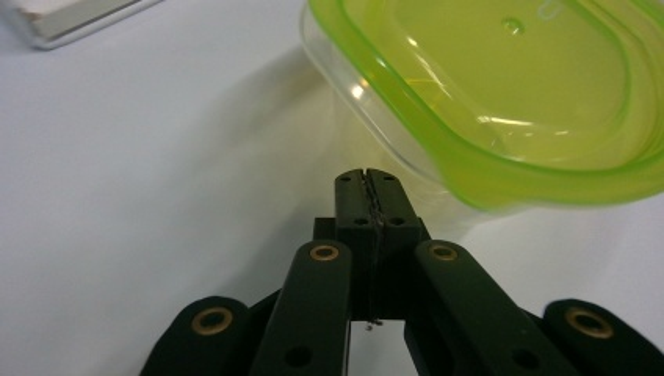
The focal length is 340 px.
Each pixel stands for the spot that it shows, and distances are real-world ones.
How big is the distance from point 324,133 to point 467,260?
0.077m

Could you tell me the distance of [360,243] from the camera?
0.077 metres

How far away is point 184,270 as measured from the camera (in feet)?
0.348

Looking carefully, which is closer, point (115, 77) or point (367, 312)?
point (367, 312)

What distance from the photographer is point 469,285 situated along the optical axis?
61mm

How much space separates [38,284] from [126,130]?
5.6 cm

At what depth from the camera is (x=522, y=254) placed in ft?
0.412

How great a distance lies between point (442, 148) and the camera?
0.420 feet

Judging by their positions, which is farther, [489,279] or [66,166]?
[66,166]

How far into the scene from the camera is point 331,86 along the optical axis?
140mm

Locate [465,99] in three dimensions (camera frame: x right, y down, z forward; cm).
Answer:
(6.4, -4.1, 15.9)

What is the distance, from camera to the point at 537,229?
13.2cm

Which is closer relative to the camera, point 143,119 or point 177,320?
point 177,320

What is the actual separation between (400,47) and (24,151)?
159mm

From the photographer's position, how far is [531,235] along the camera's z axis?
13.0 centimetres

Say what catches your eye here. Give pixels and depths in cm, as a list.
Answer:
- green-lidded tub (501,101): 16.3 cm

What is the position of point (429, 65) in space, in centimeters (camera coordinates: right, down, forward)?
(4.9, -6.0, 16.5)

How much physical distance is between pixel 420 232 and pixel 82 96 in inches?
5.24
